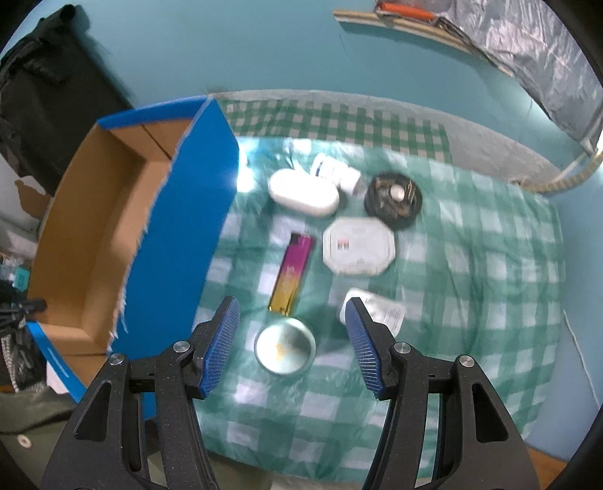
nearer the camera? point <410, 143> or point <231, 307> point <231, 307>
How far does point <441, 189> sit from the round tin seen at <285, 349>? I need it in centimeters. Roughly is fine. Number only. 24
What's the z-distance of point <238, 390> from the camera? I need it in centimeters. Roughly is fine. Number only. 19
How far is the round tin seen at <285, 349> from me, looking through this camera? I need it in centimeters. Roughly is fine. Number only. 15
how much further back is point <404, 121> compared to point <441, 189>
I need it in centimeters. Roughly is fine. Number only. 42
I'd like the distance from the camera to point <235, 270>. I need it in centimeters. Roughly is fine. Number only. 23
Work out how far point <371, 226> is from the camera's viewpoint. I need it in centimeters. Roughly is fine. Number only. 21
what's the real distance point <404, 121> to point <371, 226>
I need it in centimeters. Roughly is fine. Number only. 68
